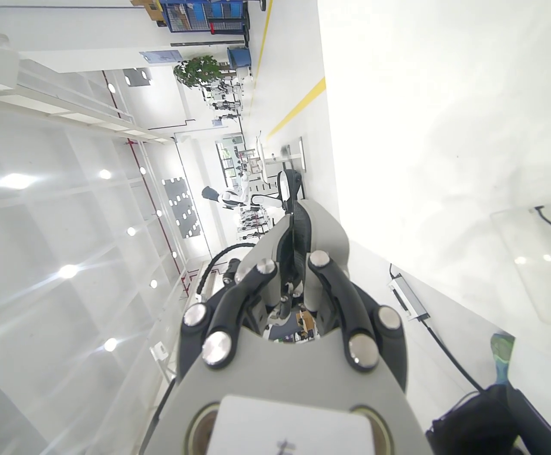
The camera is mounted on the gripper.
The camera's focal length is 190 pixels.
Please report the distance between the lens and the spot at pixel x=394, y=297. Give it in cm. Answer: Looks like 145.4 cm.
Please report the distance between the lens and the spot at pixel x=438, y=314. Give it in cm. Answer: Looks like 110.5 cm.
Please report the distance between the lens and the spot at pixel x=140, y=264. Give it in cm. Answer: Looks like 497.2 cm.
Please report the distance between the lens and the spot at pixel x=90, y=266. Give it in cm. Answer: Looks like 382.4 cm.
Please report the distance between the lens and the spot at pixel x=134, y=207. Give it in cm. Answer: Looks like 527.1 cm.
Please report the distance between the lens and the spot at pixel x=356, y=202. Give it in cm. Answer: Looks like 44.3 cm.
